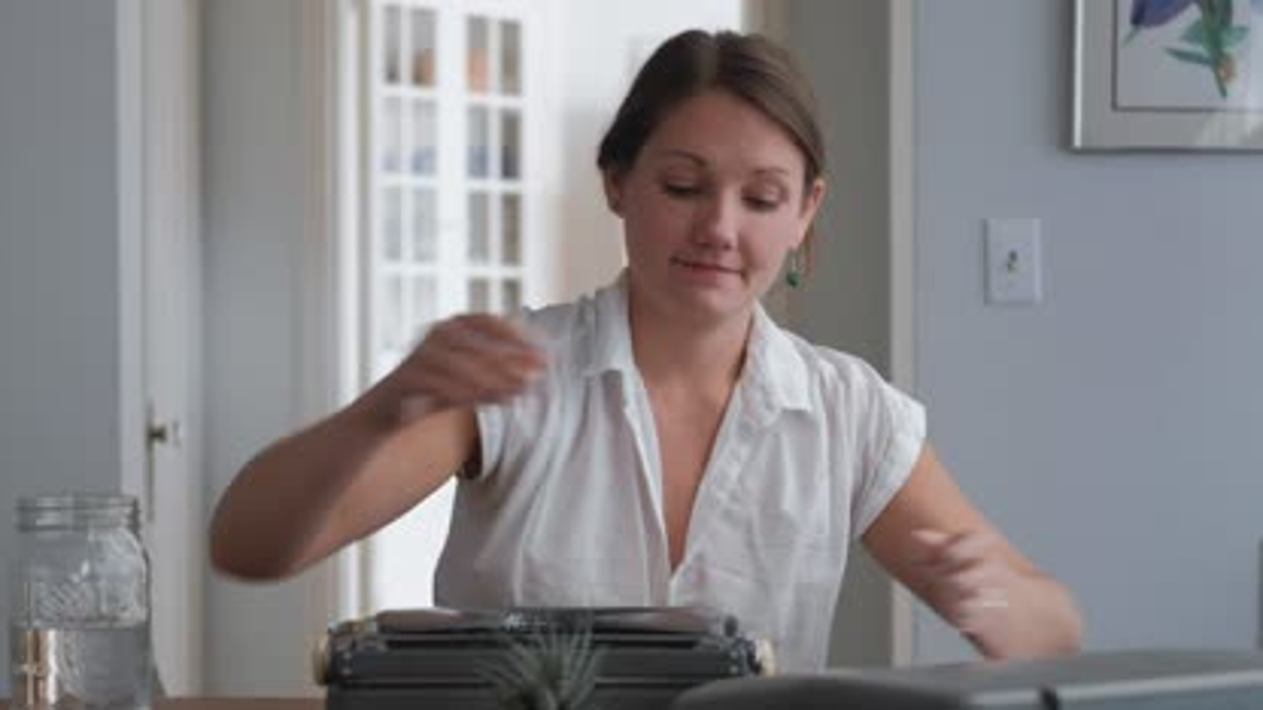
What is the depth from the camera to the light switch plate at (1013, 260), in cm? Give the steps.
Edges: (1013, 218), (1014, 304)
Real span across the view: about 10.0 cm
Span in pixels = sqrt((1014 - 1013)^2 + (304 - 218)^2) = 86 px
Focal length: about 3050 px
Depth = focal length * real span / span in pixels = 3050 * 10.0 / 86 = 354.7 cm
